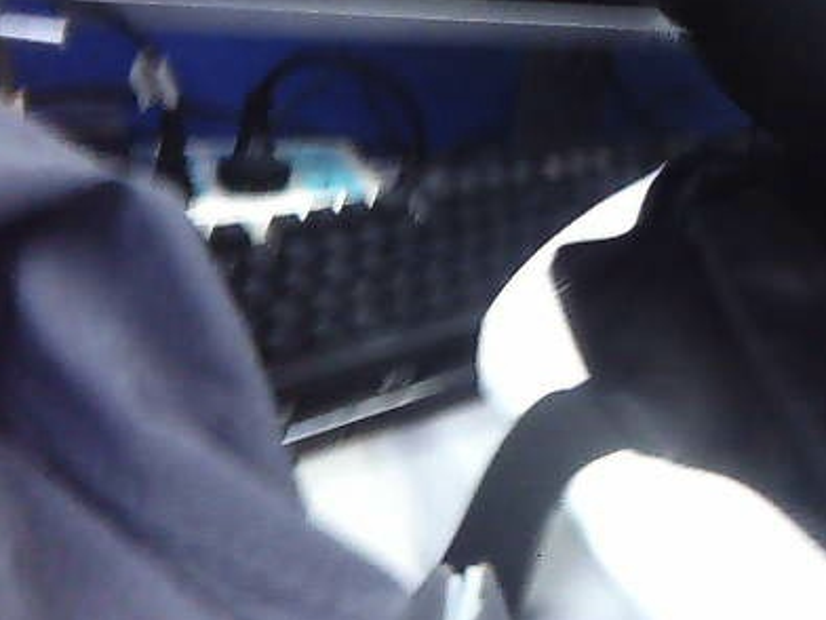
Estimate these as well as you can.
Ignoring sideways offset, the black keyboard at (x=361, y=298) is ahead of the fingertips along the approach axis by 28 cm.
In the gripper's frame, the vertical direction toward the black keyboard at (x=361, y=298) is down.
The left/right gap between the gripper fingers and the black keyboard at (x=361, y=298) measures 8 cm to the left.
